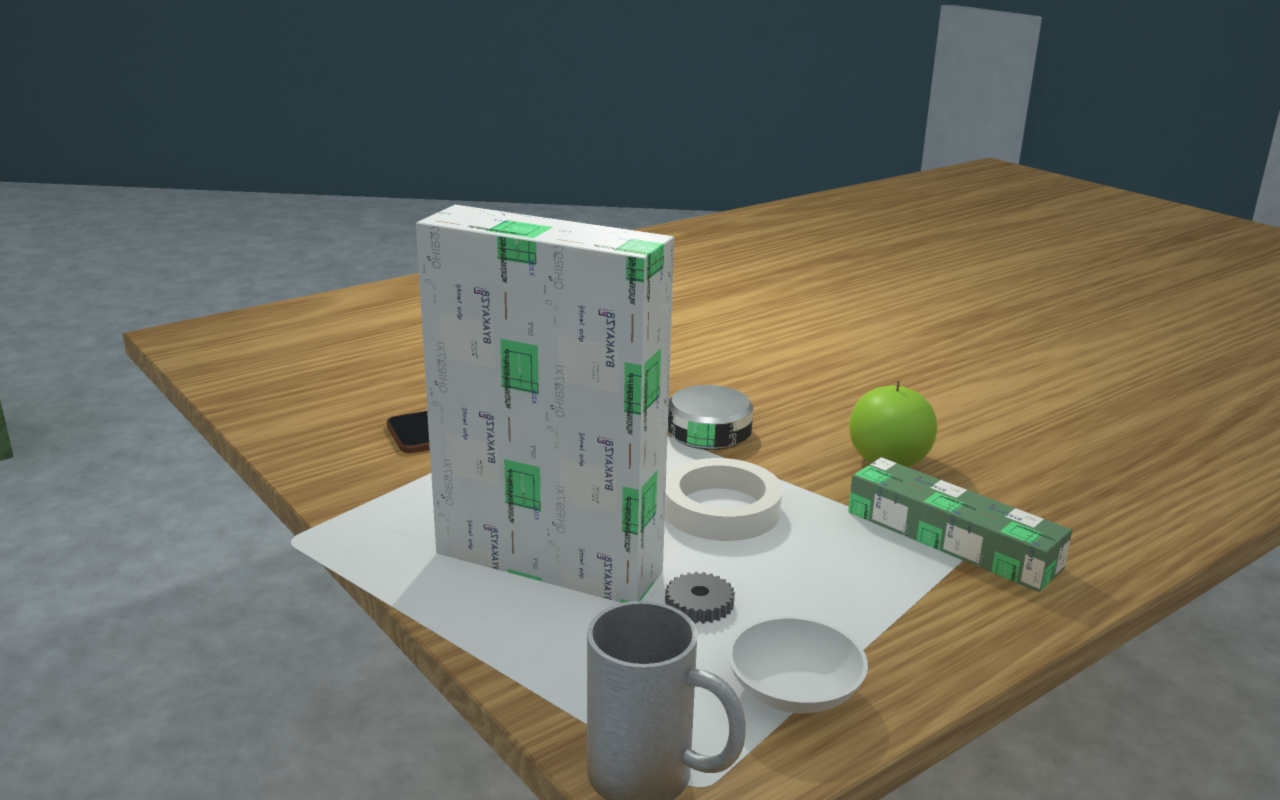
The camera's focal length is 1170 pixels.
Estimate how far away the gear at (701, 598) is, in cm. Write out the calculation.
Actual size: about 5.2 cm
Edges: (665, 598), (733, 598)
Size in the image = 733 - 665 = 68 px
Distance = focal length * actual size / size in the image = 1170 * 5.2 / 68 = 89.5 cm
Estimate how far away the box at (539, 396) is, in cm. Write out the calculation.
Actual size: about 28.5 cm
Edges: (533, 578), (545, 218)
Size in the image = sqrt((545 - 533)^2 + (578 - 218)^2) = 360 px
Distance = focal length * actual size / size in the image = 1170 * 28.5 / 360 = 92.6 cm
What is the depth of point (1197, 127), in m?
3.908
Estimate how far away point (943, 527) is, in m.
0.974
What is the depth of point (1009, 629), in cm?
88.6
